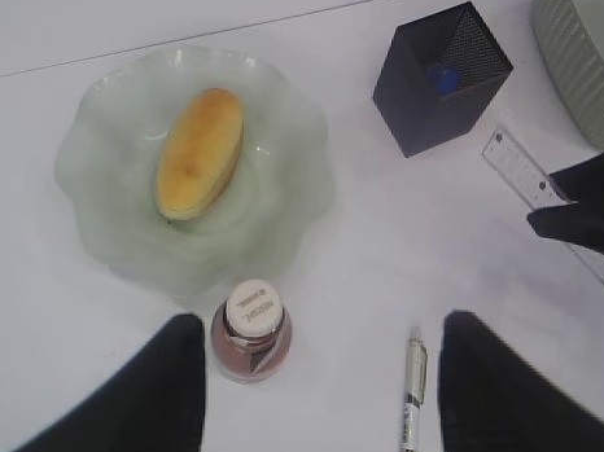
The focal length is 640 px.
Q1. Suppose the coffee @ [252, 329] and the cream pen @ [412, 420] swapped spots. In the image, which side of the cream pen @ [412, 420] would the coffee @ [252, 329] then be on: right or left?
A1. right

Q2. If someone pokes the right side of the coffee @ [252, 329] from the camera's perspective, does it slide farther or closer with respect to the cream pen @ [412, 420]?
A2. farther

